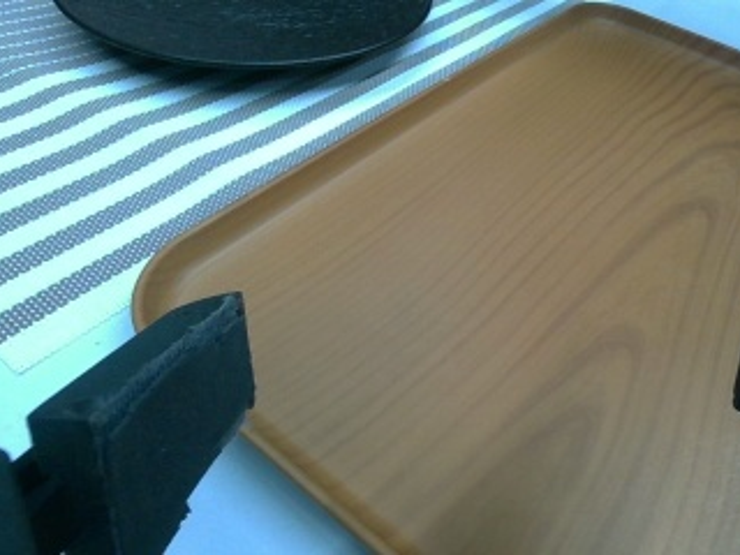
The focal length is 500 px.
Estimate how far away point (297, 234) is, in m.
0.192
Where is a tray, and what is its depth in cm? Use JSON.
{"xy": [500, 269], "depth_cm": 19.3}
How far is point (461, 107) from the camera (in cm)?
26.5
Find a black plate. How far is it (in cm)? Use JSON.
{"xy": [225, 33], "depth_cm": 27.8}
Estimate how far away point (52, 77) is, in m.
0.244
